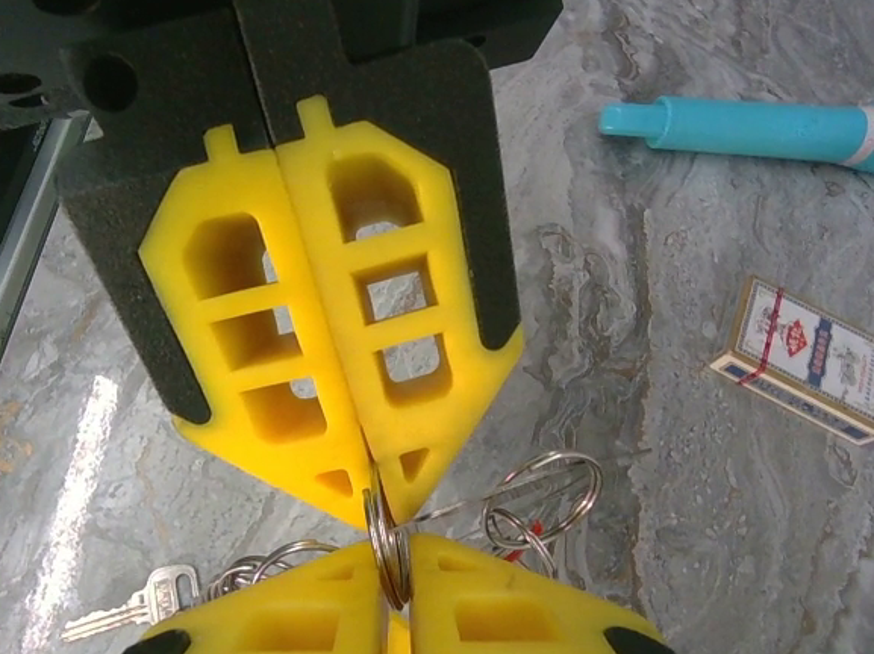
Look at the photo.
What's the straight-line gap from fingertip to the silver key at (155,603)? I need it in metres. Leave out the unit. 0.186
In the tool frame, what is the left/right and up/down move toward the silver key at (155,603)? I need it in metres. left 0.096 and down 0.124
